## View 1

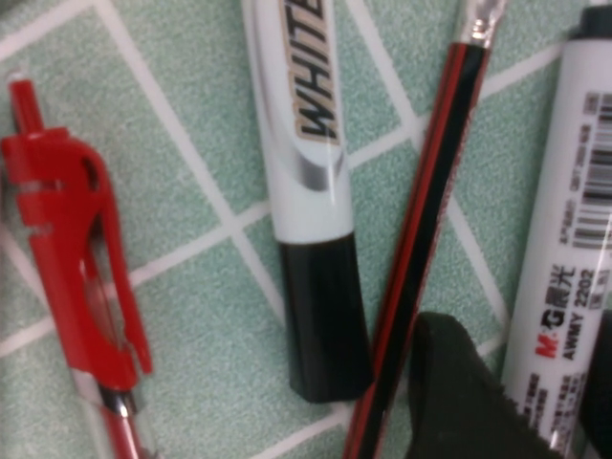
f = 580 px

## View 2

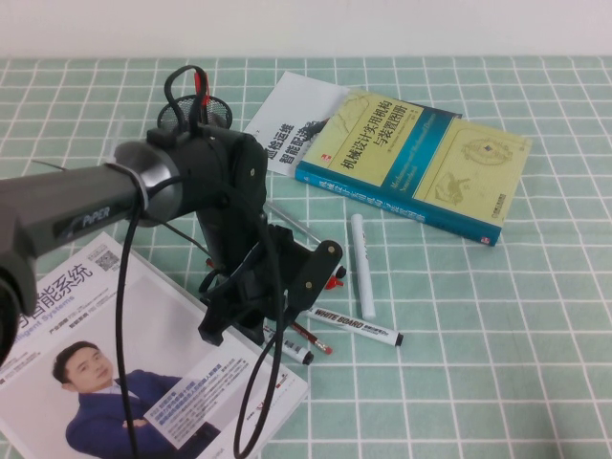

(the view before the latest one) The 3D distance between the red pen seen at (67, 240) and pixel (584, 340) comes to 9.1 cm.
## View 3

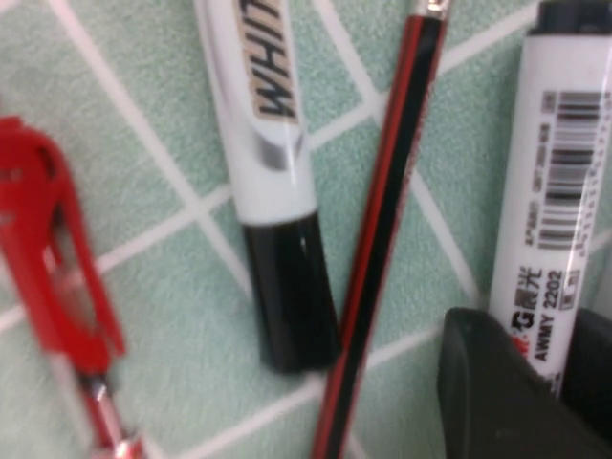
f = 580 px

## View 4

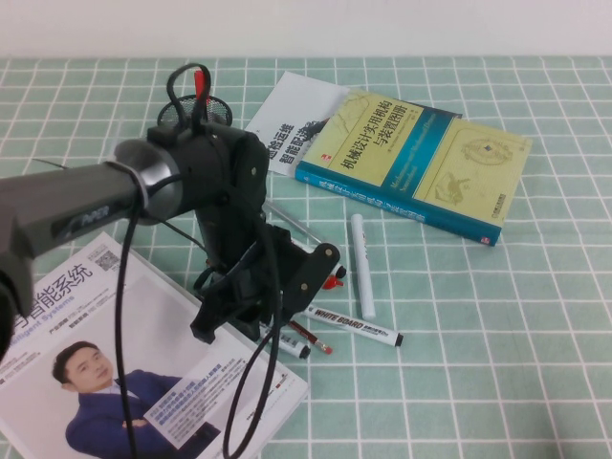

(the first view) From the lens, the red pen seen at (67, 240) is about 9.6 cm away.
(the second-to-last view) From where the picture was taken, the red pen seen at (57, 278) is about 10.6 cm away.
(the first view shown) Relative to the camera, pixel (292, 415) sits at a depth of 11.6 cm.
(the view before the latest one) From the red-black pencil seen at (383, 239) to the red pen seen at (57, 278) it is 6.0 cm.
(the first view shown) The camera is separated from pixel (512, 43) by 10.0 cm.
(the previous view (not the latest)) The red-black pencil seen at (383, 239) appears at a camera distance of 10.8 cm.
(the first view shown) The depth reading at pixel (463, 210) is 10.7 cm.
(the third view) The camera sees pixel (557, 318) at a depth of 10.2 cm.
